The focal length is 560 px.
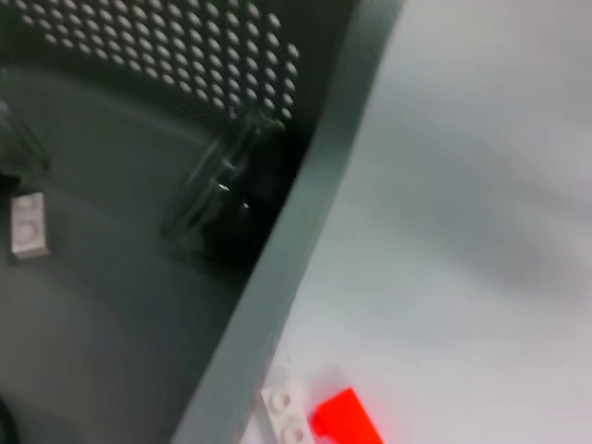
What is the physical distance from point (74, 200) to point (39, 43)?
89mm

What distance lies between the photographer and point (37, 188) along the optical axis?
0.31 m

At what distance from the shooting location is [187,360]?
272mm

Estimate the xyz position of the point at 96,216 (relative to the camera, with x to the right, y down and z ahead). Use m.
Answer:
(-0.103, -0.005, 0.302)

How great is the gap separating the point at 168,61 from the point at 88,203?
0.09m

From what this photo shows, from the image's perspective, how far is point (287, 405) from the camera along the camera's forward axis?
25.7 cm

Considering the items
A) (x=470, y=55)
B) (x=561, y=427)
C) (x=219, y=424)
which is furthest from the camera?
(x=470, y=55)

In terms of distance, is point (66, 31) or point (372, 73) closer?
point (372, 73)

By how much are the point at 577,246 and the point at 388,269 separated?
0.343ft

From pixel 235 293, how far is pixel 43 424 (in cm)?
10.5

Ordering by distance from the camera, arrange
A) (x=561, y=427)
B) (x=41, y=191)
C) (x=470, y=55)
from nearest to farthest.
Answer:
(x=561, y=427) < (x=41, y=191) < (x=470, y=55)

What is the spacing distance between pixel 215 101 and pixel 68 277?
11.7 centimetres

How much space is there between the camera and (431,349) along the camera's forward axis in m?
0.28

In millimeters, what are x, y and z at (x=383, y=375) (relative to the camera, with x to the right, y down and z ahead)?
(45, 73, 275)

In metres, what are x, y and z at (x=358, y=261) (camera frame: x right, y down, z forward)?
(0.036, 0.019, 0.300)

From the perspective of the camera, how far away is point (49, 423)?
0.26 meters

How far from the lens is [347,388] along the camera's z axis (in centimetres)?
27.0

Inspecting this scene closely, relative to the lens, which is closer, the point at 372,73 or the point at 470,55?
the point at 372,73

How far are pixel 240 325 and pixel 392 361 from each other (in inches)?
6.79

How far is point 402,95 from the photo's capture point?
348mm

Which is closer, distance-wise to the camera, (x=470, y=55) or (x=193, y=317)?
(x=193, y=317)

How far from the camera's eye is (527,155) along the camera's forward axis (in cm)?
33.2

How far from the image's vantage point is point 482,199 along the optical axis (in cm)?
31.8
